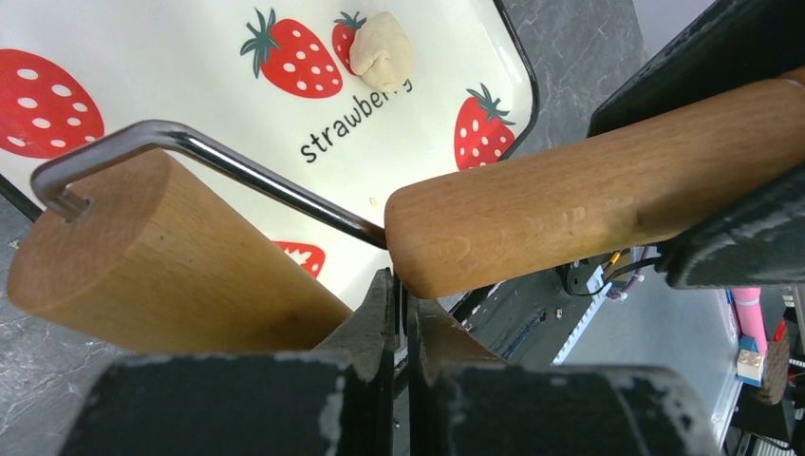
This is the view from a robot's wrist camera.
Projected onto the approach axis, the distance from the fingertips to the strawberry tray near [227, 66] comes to 13.7 cm.
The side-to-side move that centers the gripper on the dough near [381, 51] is 1.5 cm left.
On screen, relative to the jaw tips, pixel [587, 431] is lower.
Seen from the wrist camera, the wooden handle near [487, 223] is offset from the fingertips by 1.9 cm right.
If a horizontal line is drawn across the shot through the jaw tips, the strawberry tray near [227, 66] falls above it.
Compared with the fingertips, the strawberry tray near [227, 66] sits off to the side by 10.0 cm left.
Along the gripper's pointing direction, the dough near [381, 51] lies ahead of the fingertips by 17.2 cm.
